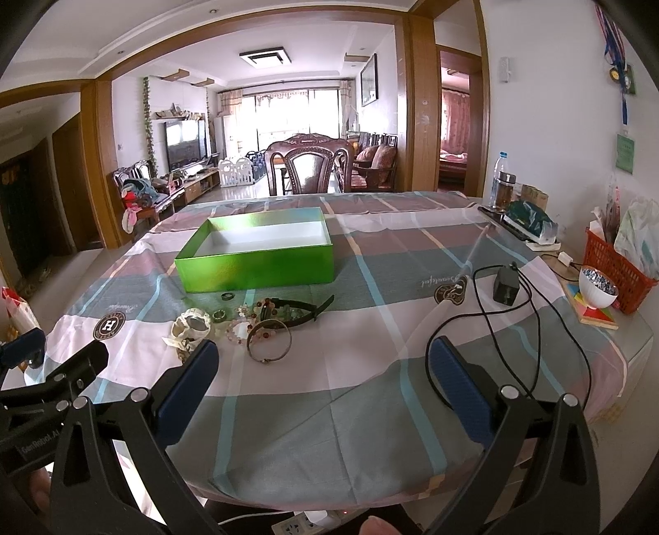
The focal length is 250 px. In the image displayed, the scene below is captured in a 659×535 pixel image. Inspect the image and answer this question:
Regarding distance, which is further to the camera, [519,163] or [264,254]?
[519,163]

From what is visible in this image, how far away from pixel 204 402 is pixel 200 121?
586.4 cm

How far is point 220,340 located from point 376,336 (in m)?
0.217

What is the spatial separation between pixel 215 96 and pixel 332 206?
610.6 centimetres

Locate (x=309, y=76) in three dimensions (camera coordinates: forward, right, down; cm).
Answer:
(452.2, -36.8, -431.3)

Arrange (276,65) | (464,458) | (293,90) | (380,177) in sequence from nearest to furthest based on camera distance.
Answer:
(464,458)
(380,177)
(276,65)
(293,90)

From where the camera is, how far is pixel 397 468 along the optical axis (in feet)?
0.572

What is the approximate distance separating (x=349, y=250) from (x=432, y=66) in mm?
2360

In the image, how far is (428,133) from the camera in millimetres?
2026

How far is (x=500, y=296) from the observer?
360 millimetres

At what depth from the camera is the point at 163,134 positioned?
320.7cm

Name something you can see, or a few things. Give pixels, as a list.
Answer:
- black cable (506, 285)

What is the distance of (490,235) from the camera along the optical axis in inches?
23.03

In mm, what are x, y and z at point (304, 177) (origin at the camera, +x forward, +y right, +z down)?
(1212, -108, -450)

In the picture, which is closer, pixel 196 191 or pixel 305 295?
pixel 305 295

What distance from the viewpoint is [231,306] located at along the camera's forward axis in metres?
0.390

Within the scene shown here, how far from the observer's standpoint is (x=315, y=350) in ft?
1.025

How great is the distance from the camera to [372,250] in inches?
21.29
